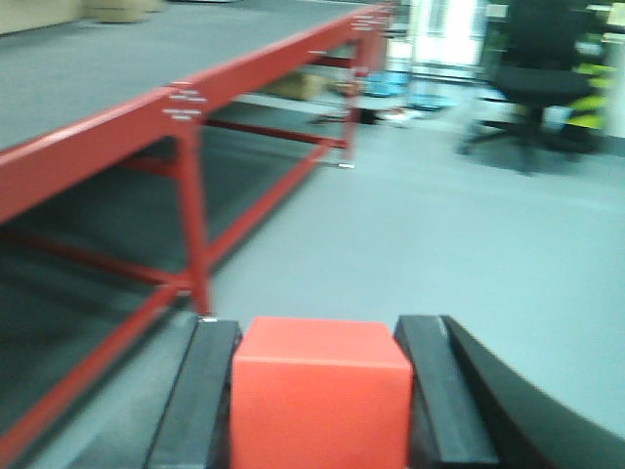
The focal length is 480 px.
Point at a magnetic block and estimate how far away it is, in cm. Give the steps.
Position in the image: (322, 388)
Edge pixels: (232, 393), (410, 393)
Size in pixels = 410 - 232 = 178 px
Actual size ≈ 3.4 cm
Depth = focal length · actual size / size in pixels = 480 · 3.4 / 178 = 9.2 cm
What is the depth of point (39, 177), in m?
0.84
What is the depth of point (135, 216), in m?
2.15
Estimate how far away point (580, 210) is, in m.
2.20
